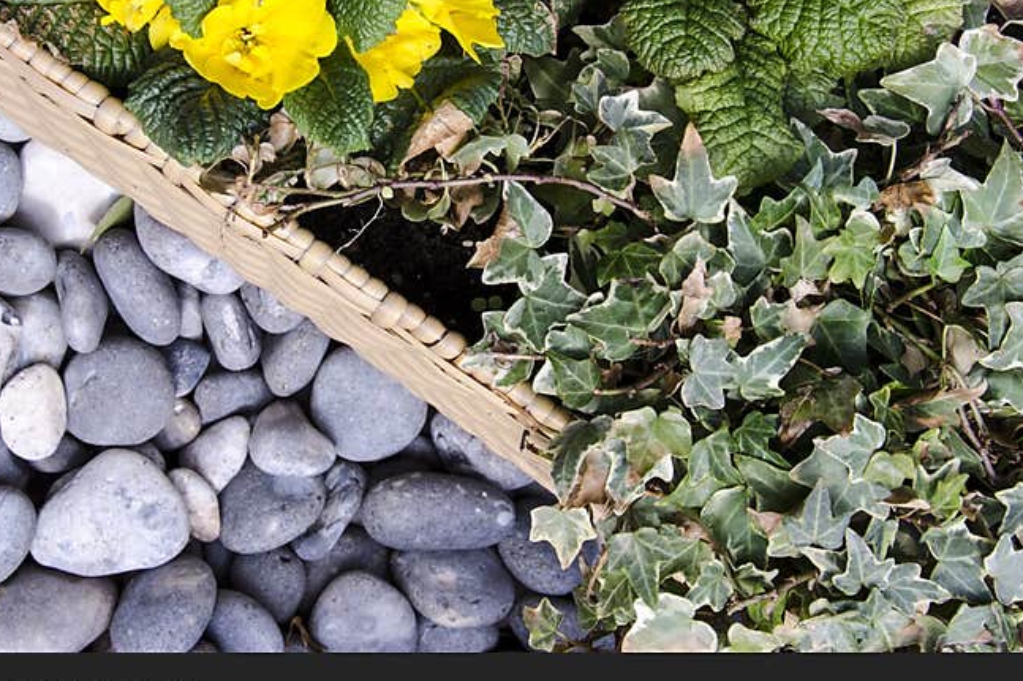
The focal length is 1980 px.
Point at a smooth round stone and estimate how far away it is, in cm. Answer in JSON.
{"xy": [111, 519], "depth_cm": 58.6}
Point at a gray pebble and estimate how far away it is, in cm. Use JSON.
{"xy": [437, 512], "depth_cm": 60.4}
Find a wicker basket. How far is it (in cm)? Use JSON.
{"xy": [223, 217], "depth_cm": 49.7}
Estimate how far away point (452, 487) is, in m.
0.61
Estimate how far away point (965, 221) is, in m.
0.48
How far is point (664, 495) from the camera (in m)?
0.48
